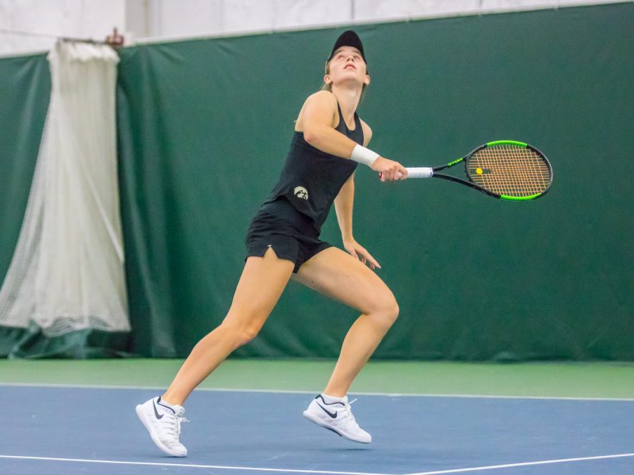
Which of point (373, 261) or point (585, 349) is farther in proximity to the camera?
point (585, 349)

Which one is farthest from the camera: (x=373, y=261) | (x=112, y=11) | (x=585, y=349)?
(x=112, y=11)

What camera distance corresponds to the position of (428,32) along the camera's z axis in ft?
51.1

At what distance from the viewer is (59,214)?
16581 millimetres

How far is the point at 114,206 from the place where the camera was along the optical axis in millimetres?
17174

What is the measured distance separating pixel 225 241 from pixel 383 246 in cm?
158

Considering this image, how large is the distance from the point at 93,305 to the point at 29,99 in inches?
81.6

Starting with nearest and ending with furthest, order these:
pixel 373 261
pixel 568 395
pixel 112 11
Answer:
pixel 373 261, pixel 568 395, pixel 112 11

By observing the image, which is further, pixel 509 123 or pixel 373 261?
pixel 509 123

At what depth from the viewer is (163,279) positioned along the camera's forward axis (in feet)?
55.7

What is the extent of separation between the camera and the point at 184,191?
671 inches

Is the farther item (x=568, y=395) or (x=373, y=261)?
(x=568, y=395)

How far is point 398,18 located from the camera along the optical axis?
51.4 feet

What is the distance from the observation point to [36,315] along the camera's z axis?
16722 millimetres

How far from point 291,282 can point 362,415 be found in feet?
20.7

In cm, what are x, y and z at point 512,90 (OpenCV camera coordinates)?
(141, -106, 1512)

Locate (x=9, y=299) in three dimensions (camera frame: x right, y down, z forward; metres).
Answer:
(-2.49, 0.50, 17.04)

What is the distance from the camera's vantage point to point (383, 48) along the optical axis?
15.7 metres

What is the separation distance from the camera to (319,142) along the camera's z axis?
7453 millimetres

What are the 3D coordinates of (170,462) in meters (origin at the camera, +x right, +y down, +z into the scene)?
(-0.50, 0.78, 7.25)

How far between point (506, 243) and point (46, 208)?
3.88 metres

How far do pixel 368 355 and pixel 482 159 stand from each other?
1627mm

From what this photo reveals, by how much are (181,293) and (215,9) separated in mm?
3785
